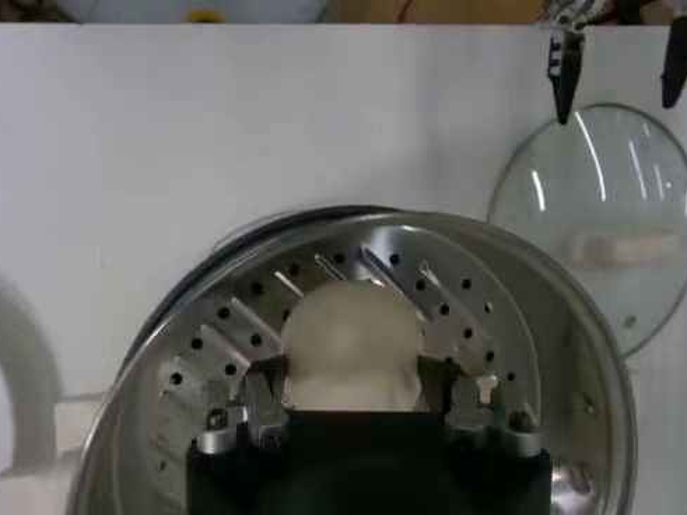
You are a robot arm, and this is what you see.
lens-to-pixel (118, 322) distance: 371mm
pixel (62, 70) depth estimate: 339mm
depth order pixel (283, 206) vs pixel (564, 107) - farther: pixel (283, 206)
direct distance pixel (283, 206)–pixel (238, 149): 61mm
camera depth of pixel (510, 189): 462mm
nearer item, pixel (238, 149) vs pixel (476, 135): pixel (238, 149)
